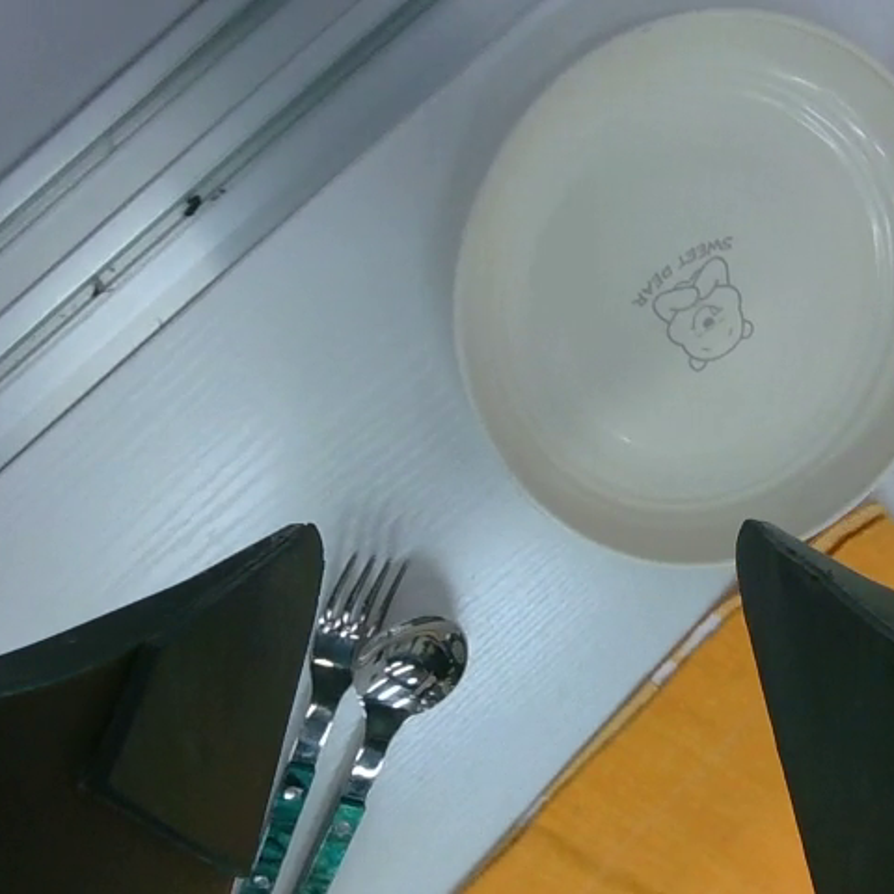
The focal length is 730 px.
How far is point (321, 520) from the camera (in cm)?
27.9
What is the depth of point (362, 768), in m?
0.300
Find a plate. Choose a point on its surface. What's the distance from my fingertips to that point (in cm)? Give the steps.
Where the fingertips would meet: at (526, 542), depth ≈ 14.9 cm
Plate: at (710, 280), depth ≈ 28.6 cm
Ahead = object depth - fingertip depth = 28.6 - 14.9 = 13.7 cm
Right of the fingertips ≈ 7.3 cm
Down from the fingertips ≈ -8.5 cm
Distance = √(ahead² + right² + down²) = √(13.7² + 7.3² + (-8.5)²) = 17.7 cm
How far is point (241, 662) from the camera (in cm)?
10.9
